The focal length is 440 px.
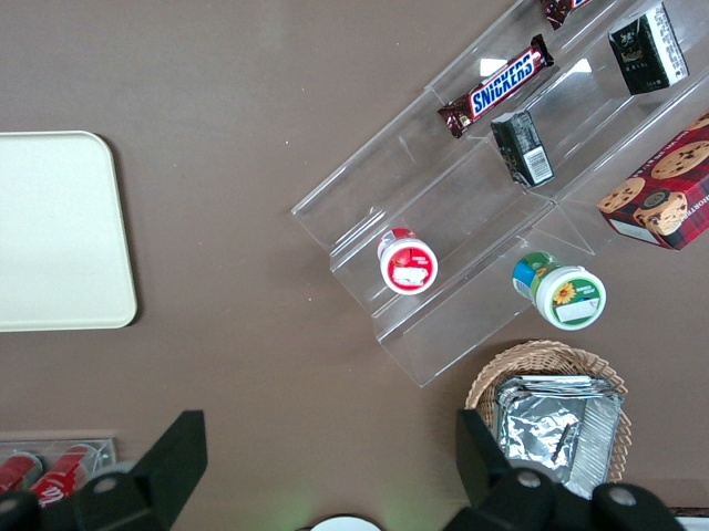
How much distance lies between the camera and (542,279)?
36.9cm

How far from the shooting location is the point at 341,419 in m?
0.640

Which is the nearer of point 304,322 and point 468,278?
point 468,278

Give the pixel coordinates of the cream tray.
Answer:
(57, 232)

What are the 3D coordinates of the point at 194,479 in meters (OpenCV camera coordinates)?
(-0.050, 0.066, 0.134)

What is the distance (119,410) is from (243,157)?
1.336 feet

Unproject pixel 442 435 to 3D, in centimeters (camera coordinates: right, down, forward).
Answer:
(12.1, 25.8, 65.6)

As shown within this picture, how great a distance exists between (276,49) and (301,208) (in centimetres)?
18.5

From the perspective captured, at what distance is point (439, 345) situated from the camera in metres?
0.533

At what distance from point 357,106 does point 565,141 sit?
259mm

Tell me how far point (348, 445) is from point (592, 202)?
467mm

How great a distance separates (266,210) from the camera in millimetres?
559

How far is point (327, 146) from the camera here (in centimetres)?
53.8

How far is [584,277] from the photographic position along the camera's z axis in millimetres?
346

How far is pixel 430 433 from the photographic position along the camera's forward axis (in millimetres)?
650

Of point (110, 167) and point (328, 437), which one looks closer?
point (110, 167)

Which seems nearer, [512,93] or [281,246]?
[512,93]

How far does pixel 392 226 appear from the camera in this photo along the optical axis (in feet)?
1.762
